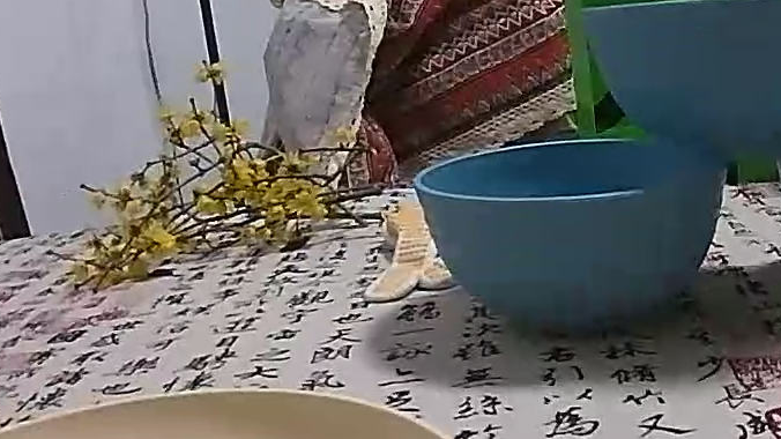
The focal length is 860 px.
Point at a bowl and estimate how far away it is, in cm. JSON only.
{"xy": [571, 237], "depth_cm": 33.0}
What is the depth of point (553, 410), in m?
0.311
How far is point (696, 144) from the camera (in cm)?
34.7
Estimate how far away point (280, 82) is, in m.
1.181
